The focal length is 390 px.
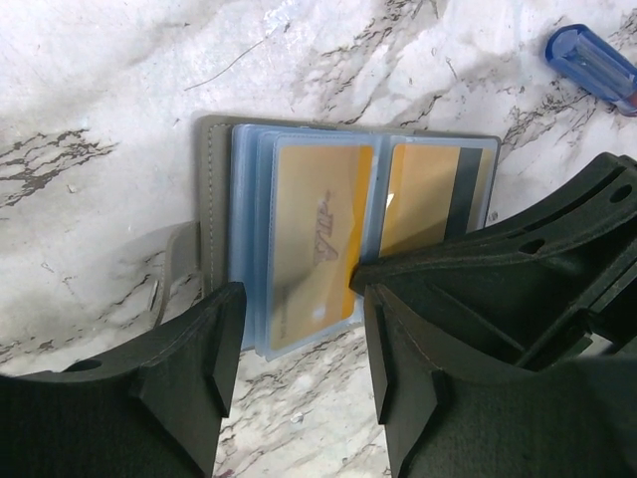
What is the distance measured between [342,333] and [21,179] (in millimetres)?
155

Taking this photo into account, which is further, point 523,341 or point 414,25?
point 414,25

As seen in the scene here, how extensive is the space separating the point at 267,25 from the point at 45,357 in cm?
15.1

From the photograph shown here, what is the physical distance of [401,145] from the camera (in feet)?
0.580

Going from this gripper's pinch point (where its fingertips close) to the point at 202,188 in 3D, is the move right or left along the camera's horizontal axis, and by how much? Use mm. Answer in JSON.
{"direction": "left", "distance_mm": 40}

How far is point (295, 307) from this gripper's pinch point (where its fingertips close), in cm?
2.1

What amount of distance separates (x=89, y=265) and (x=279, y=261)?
0.070 metres

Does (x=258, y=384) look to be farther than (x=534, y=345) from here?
Yes

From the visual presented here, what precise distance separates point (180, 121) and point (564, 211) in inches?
6.02

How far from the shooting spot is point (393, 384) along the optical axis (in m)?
0.098

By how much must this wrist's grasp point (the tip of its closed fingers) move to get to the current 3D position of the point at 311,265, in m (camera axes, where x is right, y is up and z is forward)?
(0.002, 0.010, 0.018)

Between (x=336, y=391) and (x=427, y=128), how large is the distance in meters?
0.151

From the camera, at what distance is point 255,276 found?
155mm

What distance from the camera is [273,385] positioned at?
7.86 inches

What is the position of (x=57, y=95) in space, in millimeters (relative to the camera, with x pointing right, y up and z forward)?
(-85, 48, 124)

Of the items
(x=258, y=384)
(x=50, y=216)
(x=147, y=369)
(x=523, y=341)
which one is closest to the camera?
(x=147, y=369)

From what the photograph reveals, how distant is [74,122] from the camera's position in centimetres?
12.9

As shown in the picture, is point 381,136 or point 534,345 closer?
point 534,345

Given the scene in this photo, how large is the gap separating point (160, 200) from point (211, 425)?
85 millimetres

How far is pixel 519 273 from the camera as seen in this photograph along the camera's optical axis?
0.151 metres

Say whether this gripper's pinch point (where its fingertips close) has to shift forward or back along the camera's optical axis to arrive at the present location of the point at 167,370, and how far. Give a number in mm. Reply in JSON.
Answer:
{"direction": "back", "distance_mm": 75}

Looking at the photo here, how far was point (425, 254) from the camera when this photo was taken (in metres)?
0.175

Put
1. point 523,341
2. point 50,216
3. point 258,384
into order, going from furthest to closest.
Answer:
point 258,384 → point 523,341 → point 50,216

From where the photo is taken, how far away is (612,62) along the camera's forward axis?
0.223 m

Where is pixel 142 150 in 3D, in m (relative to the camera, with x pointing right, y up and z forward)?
(-0.065, 0.034, 0.141)

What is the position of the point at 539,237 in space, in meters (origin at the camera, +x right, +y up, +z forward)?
(0.084, 0.002, 0.149)

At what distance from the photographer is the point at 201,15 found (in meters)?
0.137
